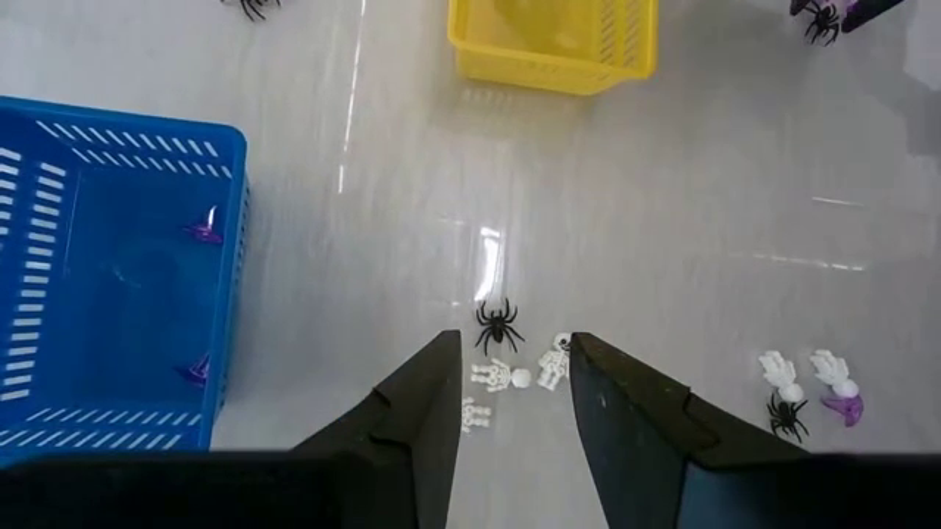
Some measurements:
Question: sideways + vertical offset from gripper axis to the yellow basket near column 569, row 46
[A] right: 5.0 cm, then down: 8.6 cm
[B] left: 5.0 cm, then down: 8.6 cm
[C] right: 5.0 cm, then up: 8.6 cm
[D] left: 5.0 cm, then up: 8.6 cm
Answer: [C] right: 5.0 cm, then up: 8.6 cm

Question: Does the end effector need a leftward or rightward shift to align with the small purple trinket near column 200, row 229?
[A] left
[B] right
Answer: [A] left

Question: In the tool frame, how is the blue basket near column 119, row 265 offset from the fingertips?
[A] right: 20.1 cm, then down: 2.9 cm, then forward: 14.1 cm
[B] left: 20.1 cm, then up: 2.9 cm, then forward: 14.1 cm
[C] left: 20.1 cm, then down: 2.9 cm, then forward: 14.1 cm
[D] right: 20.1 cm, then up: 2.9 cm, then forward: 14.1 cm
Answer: [C] left: 20.1 cm, then down: 2.9 cm, then forward: 14.1 cm

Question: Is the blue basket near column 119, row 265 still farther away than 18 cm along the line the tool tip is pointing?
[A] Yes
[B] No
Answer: [B] No

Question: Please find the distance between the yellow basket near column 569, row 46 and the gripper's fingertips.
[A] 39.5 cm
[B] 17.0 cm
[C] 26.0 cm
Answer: [C] 26.0 cm

